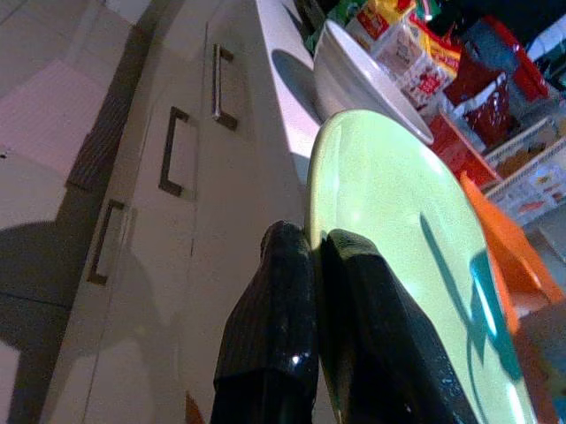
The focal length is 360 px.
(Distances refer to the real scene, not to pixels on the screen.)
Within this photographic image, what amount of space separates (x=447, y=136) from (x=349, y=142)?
36.6 centimetres

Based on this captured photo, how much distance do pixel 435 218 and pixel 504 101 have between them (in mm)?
443

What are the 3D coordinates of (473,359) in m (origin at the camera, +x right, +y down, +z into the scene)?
(0.099, 0.077, 0.184)

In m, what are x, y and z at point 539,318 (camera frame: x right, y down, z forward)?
(0.212, 0.088, 0.293)

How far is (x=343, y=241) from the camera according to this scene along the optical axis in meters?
0.083

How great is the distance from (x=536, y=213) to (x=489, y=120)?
0.637 ft

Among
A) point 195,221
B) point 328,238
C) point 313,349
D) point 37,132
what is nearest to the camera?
point 313,349

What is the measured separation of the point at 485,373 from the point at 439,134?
0.359 m

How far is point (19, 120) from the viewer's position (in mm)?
992

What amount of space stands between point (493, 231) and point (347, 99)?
0.196 meters

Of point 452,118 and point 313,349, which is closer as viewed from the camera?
point 313,349

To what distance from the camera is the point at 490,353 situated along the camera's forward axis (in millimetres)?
199

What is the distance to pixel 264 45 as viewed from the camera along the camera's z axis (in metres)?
0.395

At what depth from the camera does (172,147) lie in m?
0.544

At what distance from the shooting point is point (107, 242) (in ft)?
2.207

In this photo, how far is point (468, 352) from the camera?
18.3 cm

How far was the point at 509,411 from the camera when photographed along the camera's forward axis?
0.184m

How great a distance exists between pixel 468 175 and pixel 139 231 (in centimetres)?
50.1

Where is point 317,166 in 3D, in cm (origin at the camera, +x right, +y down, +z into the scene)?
(1.0, -1.4, 10.6)

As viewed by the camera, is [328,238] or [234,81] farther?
[234,81]

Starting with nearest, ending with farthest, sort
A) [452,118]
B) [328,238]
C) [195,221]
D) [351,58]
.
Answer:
[328,238] < [351,58] < [195,221] < [452,118]

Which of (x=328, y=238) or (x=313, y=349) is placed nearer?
(x=313, y=349)

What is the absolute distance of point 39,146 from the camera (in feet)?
3.231
